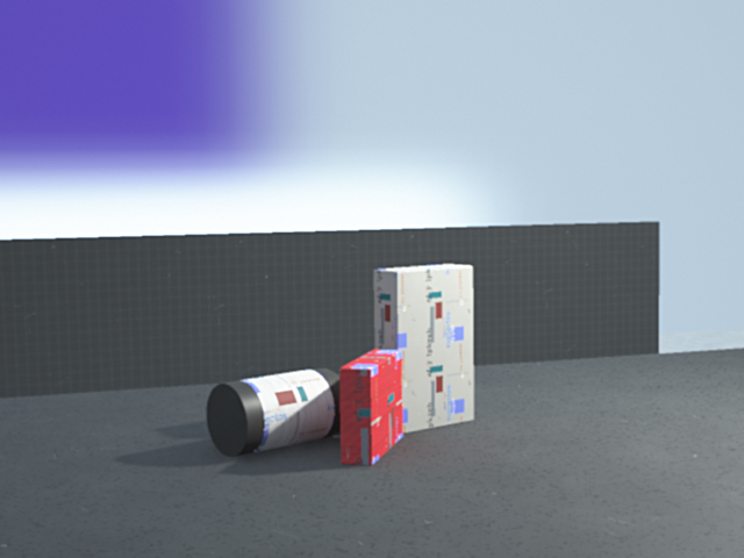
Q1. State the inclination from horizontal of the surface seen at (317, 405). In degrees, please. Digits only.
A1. 78

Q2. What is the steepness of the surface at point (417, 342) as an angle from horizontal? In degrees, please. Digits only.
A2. 90

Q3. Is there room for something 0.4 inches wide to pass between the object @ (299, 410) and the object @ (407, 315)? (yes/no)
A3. No

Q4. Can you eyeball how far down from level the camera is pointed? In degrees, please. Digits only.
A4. 5

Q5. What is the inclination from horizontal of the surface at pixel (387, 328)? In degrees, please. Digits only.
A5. 90

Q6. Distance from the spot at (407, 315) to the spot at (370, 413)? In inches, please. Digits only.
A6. 4.7

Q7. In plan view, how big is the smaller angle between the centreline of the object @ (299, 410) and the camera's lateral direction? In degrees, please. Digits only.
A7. 42

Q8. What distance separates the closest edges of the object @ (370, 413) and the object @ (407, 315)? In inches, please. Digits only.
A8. 0.3

